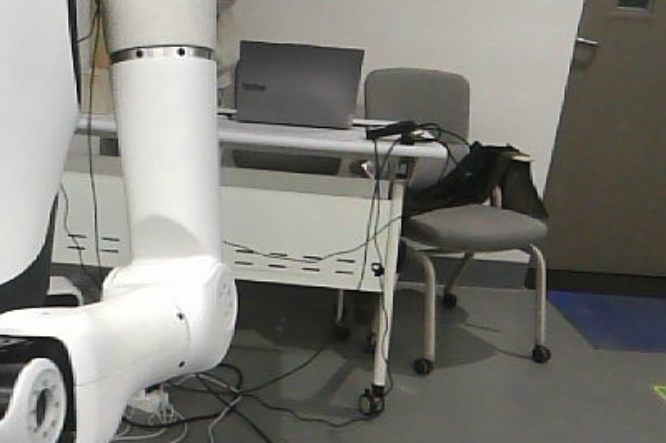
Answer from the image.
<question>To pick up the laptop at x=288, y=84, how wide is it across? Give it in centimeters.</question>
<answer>21.0 cm</answer>
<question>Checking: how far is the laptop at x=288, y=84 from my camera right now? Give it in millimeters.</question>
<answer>2304 mm</answer>
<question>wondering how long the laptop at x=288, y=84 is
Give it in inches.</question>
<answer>13.3 in</answer>
